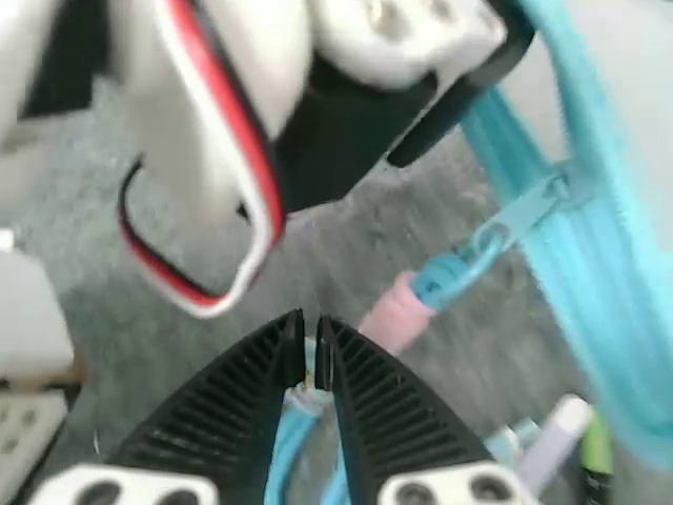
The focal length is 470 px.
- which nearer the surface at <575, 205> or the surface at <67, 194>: the surface at <575, 205>
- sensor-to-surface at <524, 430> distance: 0.196 m
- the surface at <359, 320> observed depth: 0.203 m
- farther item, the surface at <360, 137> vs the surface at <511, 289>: the surface at <511, 289>
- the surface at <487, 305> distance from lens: 0.210 m
